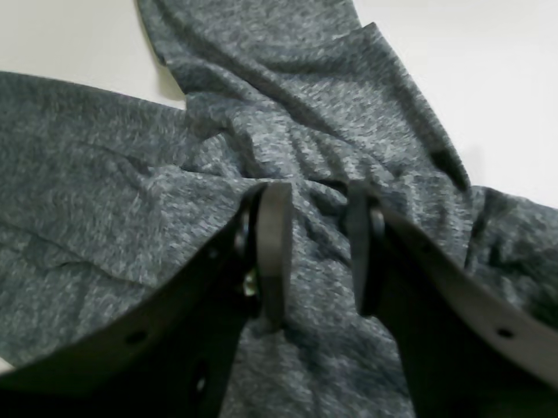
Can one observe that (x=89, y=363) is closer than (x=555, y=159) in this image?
Yes

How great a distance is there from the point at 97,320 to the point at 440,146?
225 mm

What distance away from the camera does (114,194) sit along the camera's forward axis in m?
0.217

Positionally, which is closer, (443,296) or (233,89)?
(443,296)

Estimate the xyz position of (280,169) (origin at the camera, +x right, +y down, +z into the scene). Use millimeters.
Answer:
(1, -21, 167)

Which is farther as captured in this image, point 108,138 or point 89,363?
point 108,138

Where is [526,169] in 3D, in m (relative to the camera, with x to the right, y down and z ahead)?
(0.137, -0.022, 0.161)

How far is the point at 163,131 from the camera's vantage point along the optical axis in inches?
8.58

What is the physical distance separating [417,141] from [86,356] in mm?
175

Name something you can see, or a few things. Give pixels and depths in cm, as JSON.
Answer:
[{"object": "T-shirt", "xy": [89, 204], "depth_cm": 22.0}]

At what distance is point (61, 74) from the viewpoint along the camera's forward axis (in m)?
0.247

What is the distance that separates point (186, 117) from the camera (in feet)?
0.699

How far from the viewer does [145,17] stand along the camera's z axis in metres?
0.235

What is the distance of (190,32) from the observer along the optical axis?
0.220 metres

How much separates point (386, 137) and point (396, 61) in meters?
0.045

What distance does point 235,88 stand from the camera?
0.204 m

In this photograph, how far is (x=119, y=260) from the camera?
0.678ft
